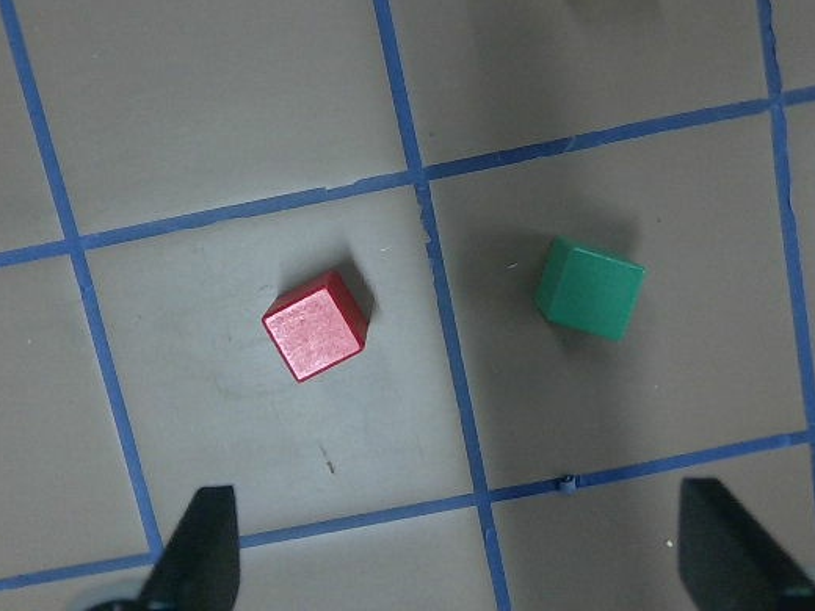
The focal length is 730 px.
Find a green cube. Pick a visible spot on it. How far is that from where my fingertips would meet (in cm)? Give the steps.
Where the fingertips would meet: at (452, 498), depth ≈ 16.0 cm
Green cube: at (588, 290), depth ≈ 44.7 cm
Forward = object depth - fingertip depth = 44.7 - 16.0 = 28.7 cm
Right of the fingertips ≈ 10.6 cm
Down from the fingertips ≈ -2.5 cm
Total distance = sqrt(forward^2 + right^2 + down^2) = sqrt(28.7^2 + 10.6^2 + (-2.5)^2) = 30.7 cm
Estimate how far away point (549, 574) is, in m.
0.532
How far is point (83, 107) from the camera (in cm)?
48.0
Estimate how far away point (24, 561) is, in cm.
53.1
